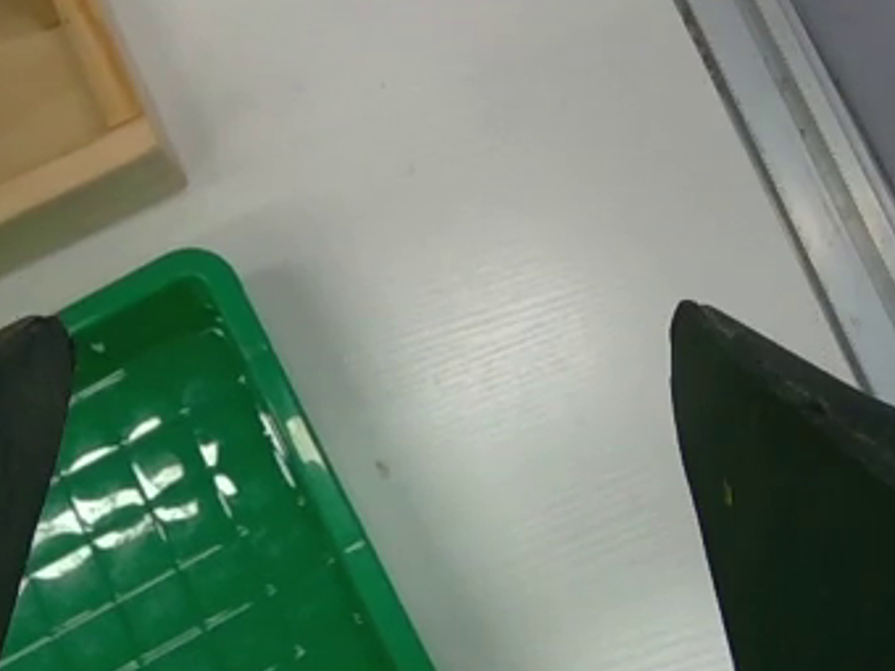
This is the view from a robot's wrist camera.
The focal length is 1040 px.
Is the gripper currently to the right of the green tray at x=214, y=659, so that it must move left? Write 1 for yes and 0 for no.
1

Measured only along the gripper's pointing direction, how far away from the fingertips is the green tray?
Around 1.6 inches.

